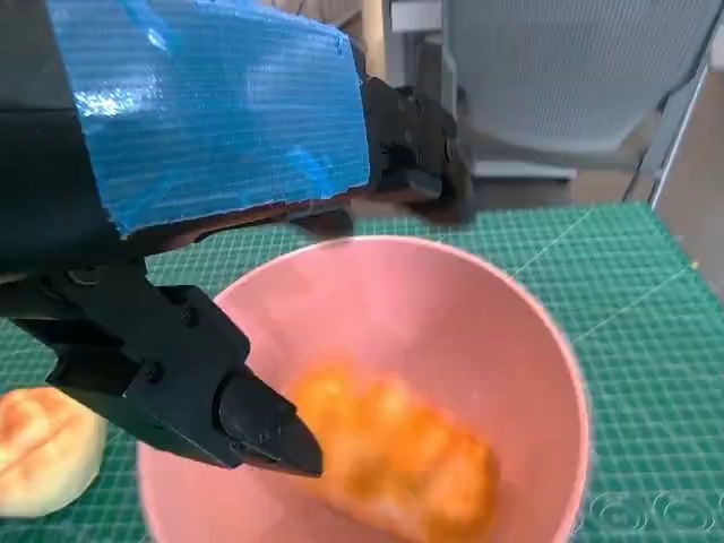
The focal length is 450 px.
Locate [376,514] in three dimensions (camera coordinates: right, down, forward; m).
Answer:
(0.007, 0.113, 0.208)

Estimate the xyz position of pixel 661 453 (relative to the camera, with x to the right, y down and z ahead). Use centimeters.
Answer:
(17.5, 10.4, 25.5)

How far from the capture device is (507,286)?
0.24m

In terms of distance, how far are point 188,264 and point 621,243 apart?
1.253 ft

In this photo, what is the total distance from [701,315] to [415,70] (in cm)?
115.1

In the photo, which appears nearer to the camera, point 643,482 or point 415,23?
point 643,482

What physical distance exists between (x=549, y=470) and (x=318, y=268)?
16.6 cm

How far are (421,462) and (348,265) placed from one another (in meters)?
0.12

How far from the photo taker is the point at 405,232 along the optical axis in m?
0.41

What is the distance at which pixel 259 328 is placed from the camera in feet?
0.90

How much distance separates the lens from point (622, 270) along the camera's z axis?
1.149 ft

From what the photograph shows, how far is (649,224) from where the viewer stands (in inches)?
15.15

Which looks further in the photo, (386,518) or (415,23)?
(415,23)

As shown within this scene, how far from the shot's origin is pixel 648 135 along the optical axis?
86.4cm

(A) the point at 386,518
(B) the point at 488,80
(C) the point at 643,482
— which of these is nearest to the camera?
(A) the point at 386,518

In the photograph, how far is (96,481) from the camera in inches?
10.86

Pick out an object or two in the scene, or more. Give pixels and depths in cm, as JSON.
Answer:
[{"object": "bowl", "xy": [532, 352], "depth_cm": 22.1}, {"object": "bread", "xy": [396, 465], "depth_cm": 21.1}]

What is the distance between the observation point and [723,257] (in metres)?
1.22
